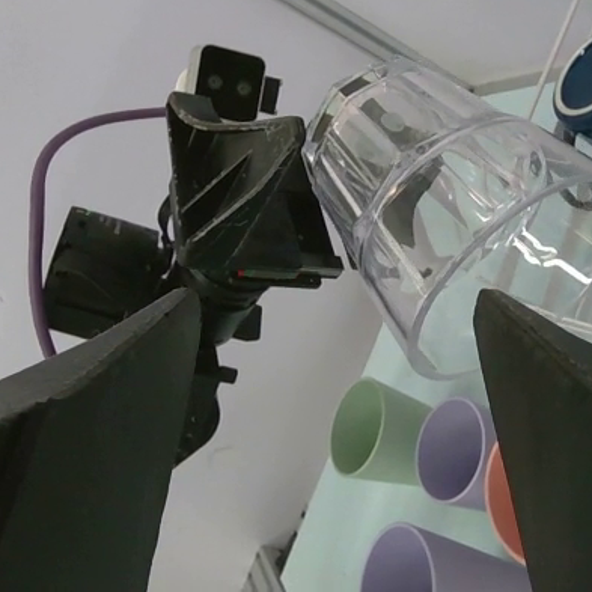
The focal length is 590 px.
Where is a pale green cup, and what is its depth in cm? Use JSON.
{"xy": [389, 442], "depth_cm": 48.3}
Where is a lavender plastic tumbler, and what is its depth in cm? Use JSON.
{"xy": [410, 561], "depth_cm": 42.9}
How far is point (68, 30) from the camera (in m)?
0.683
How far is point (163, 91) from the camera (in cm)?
72.9
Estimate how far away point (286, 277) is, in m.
0.287
